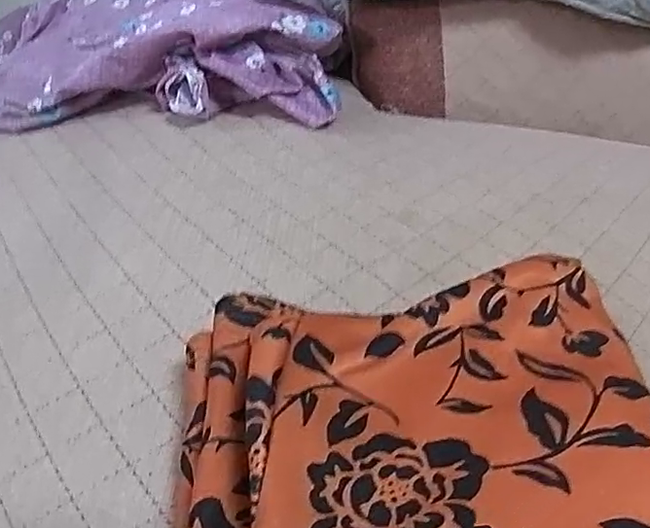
1. Hey, which is nearer the camera, the spot at pixel (129, 216) or the spot at pixel (278, 393)?
spot at pixel (278, 393)
2. Find the depth of the spot at pixel (568, 178). Report lengths in m. Just the number.
0.561
3. How far is the spot at pixel (296, 58) from me, looking through this camera in m? Just the number.
0.608
